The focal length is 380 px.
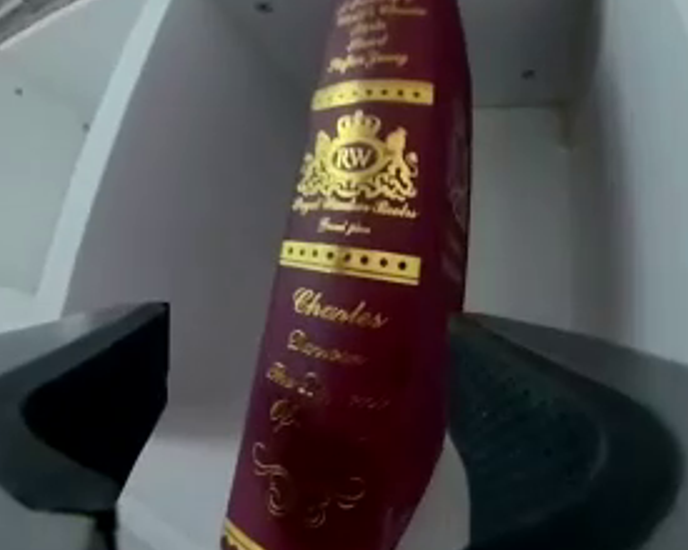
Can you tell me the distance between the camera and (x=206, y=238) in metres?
0.252

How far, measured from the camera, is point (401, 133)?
0.116 m

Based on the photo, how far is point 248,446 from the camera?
0.455 feet

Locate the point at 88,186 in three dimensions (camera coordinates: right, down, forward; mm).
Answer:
(-137, -39, 174)

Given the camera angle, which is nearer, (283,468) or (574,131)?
(283,468)

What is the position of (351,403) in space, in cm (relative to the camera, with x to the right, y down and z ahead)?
(0.2, 3.7, 11.3)

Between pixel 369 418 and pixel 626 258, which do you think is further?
pixel 626 258

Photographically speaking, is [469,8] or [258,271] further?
[258,271]

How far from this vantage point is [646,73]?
0.126 metres

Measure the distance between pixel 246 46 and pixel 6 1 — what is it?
1.730m

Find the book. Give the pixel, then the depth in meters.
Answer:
(354, 331), 0.113 meters

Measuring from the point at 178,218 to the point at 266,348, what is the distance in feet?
0.444

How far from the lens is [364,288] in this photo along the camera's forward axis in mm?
114

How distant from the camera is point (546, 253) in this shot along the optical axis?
12.21 inches

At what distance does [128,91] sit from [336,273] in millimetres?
166

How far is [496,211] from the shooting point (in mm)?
326

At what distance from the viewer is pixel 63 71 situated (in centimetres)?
35.8

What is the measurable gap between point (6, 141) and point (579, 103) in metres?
0.683
